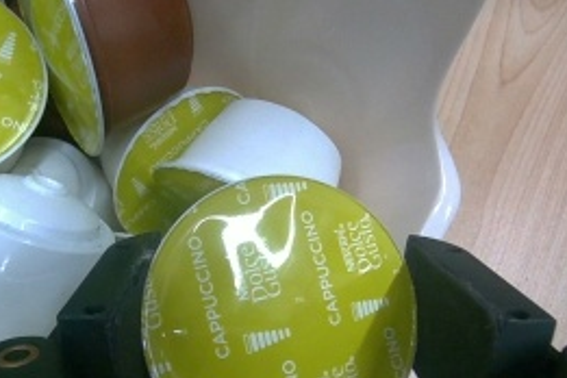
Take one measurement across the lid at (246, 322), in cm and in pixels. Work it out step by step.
Actual span ~ 5.0 cm
Edge pixels: (144, 322), (413, 322)
Span in the image = 413 - 144 = 269 px
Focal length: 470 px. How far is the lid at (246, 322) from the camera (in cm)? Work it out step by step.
Distance from the camera = focal length * actual span / span in the image = 470 * 5.0 / 269 = 8.7 cm
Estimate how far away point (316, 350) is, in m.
0.085
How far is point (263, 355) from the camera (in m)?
0.084
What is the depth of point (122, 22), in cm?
10.0
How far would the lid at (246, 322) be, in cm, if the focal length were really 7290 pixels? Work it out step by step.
Distance from the camera = focal length * actual span / span in the image = 7290 * 5.0 / 269 = 135.5 cm
